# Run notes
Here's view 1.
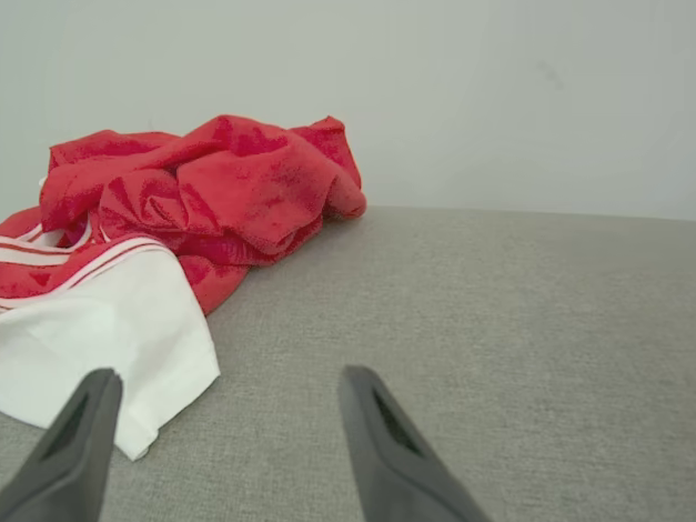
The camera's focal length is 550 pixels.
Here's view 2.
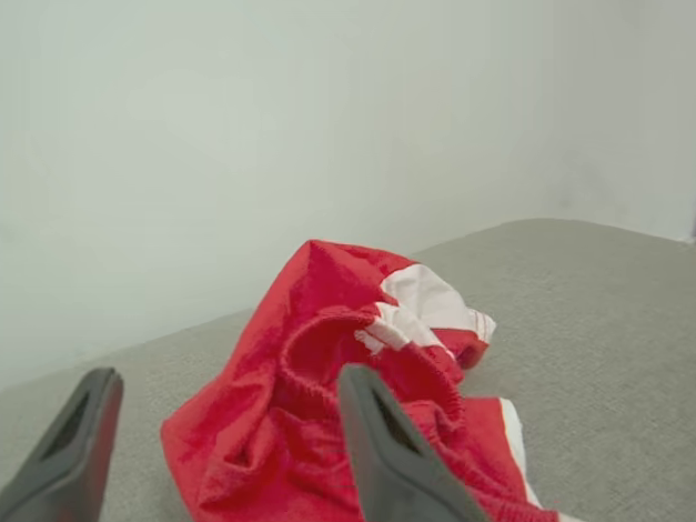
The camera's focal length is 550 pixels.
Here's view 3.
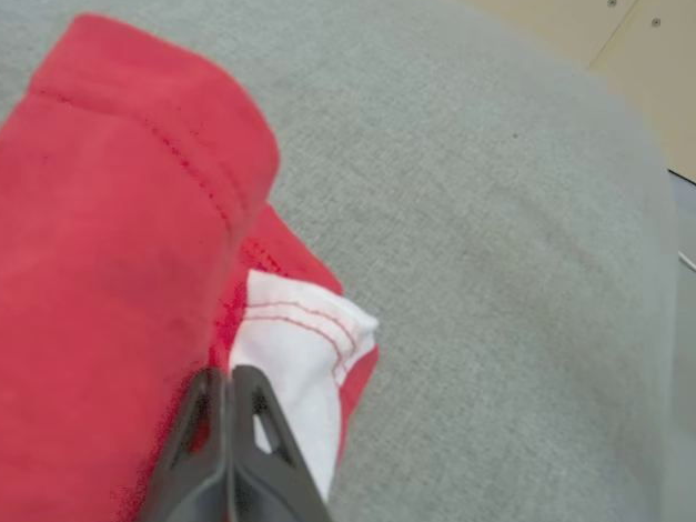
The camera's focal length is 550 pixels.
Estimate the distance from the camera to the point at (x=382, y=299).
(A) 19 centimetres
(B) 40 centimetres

A

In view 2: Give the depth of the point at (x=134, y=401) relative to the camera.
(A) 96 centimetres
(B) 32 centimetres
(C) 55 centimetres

B

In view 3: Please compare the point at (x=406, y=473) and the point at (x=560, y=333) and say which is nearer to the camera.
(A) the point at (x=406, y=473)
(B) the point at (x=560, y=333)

A

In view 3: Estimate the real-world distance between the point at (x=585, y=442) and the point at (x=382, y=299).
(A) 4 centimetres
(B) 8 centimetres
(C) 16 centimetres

B

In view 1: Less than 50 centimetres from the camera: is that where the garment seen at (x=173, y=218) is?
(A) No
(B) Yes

B

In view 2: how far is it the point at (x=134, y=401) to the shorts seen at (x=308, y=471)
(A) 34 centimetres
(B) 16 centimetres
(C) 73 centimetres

B

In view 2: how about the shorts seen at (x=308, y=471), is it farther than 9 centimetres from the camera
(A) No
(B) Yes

B

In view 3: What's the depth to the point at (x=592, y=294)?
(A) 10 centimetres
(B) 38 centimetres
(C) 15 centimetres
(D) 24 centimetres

D

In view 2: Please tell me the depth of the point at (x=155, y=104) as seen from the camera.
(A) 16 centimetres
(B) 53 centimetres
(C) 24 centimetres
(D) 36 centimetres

B

